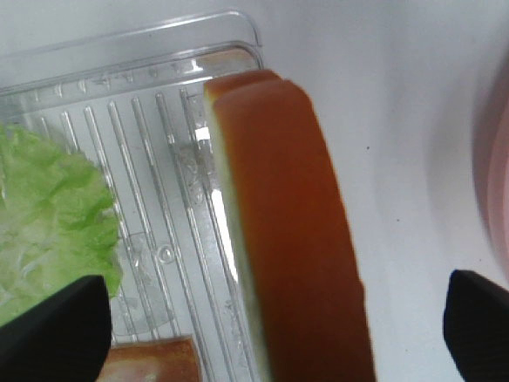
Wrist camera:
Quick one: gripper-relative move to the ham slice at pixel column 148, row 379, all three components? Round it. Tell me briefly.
Estimate: 3 in left, 4 in down and 3 in forward.
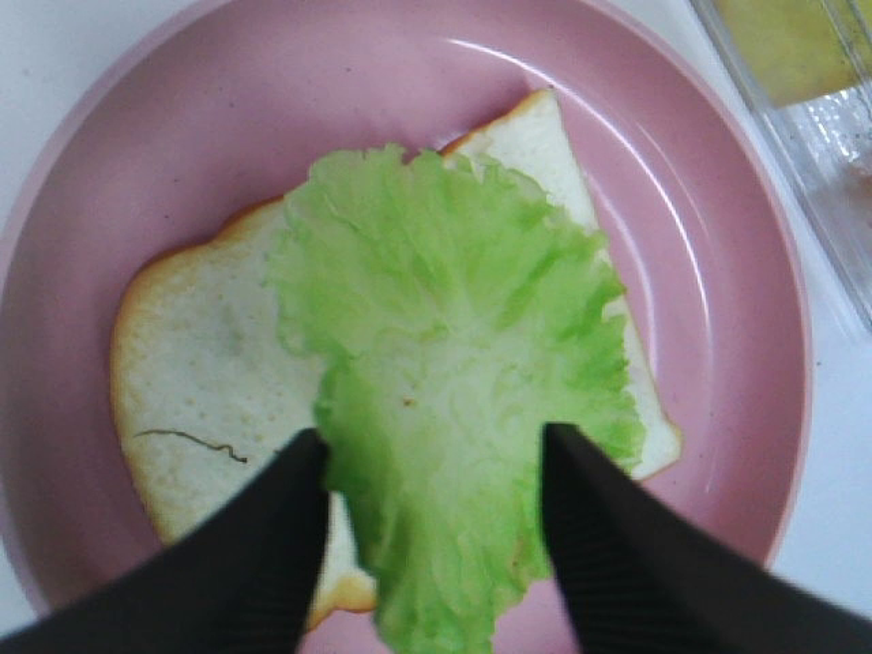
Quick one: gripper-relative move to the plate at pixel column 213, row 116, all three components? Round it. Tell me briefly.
Estimate: 2 in left, 2 in up and 3 in forward.
